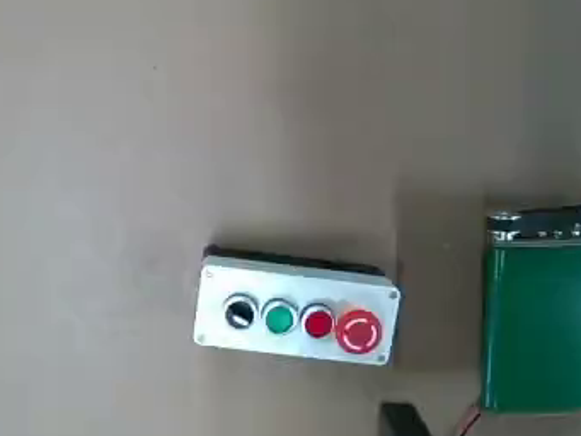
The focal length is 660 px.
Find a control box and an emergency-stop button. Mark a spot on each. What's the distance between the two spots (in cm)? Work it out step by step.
Control box: pixel (268, 304), depth ≈ 55.7 cm
Emergency-stop button: pixel (360, 329), depth ≈ 54.6 cm
Difference in the image plane ≈ 7.8 cm
Depth difference = 55.7 − 54.6 = 1.1 cm
Distance = √(difference in the image plane² + depth difference²) = √(7.8² + 1.1²) = 7.9 cm
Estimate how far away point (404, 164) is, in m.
0.61
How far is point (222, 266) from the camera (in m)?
0.56
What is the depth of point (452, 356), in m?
0.64
